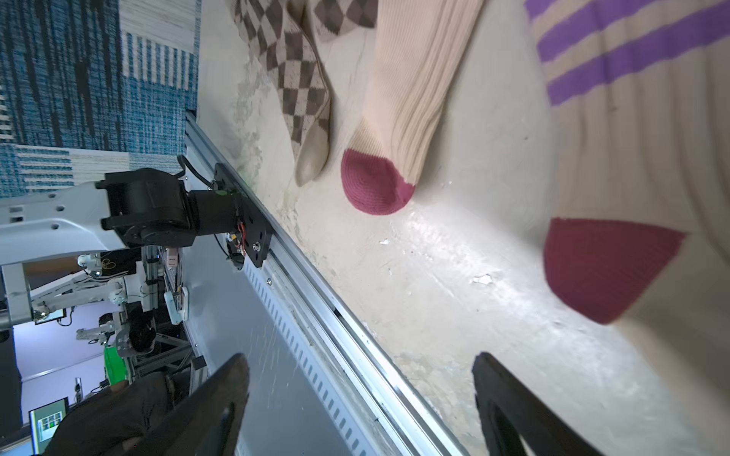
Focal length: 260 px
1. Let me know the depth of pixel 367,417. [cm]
Maybe 25.4 cm.
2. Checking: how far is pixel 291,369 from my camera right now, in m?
Maybe 0.349 m.
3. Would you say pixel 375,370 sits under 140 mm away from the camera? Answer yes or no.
no
